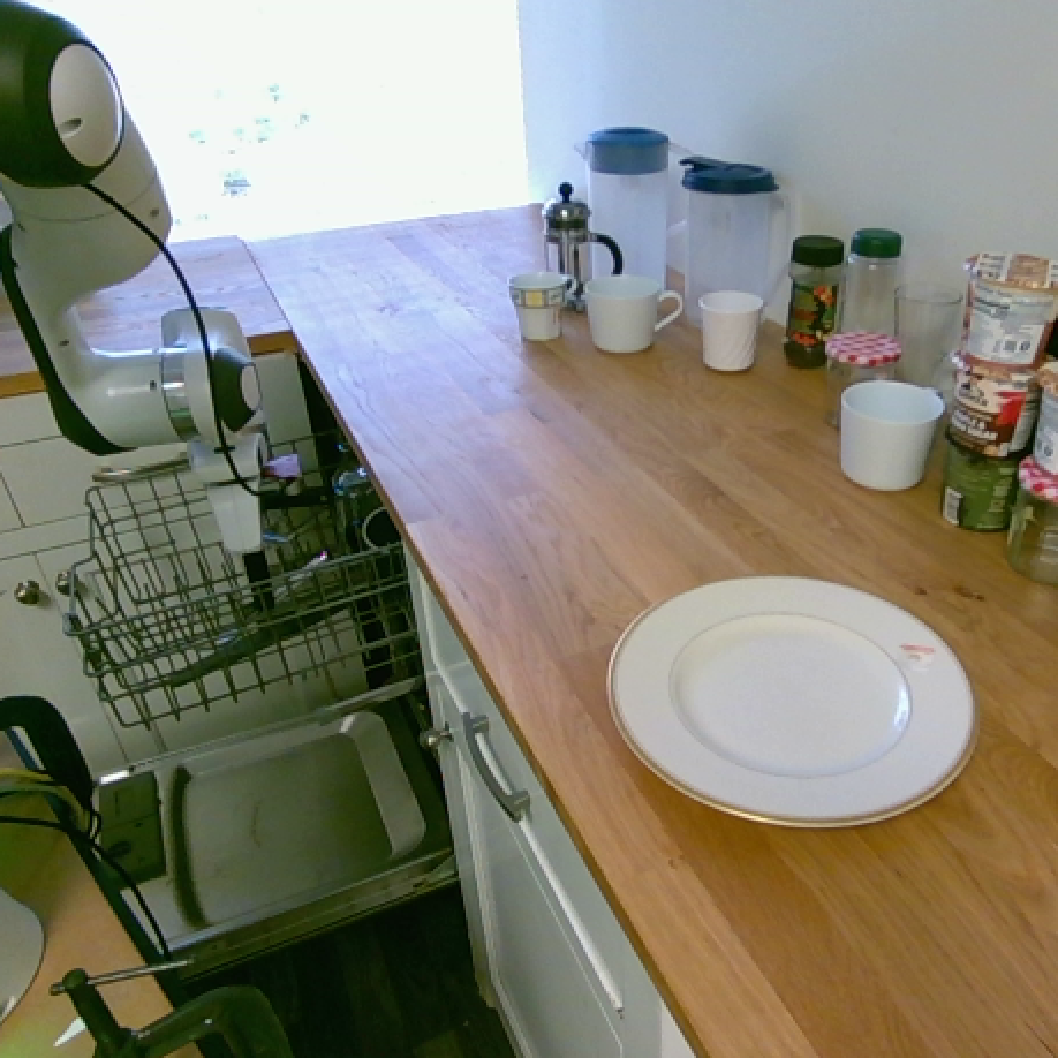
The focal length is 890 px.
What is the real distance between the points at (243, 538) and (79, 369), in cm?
22.5
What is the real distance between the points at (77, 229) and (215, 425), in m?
0.248
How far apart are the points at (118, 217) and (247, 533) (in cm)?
36.9
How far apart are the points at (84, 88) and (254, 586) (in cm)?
64.1
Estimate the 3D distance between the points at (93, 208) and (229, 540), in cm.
38.4
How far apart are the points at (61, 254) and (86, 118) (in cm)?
20.2
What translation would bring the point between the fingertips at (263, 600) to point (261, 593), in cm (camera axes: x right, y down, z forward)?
0.4, -0.9, -1.6
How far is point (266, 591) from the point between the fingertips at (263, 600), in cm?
2.2
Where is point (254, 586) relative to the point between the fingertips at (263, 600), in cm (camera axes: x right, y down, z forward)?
-0.1, -1.8, -2.3
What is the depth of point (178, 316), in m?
0.936
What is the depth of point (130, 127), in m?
0.672
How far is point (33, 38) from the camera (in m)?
0.507
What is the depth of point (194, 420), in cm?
88.5
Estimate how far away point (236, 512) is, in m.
0.957
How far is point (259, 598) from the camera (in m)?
1.077
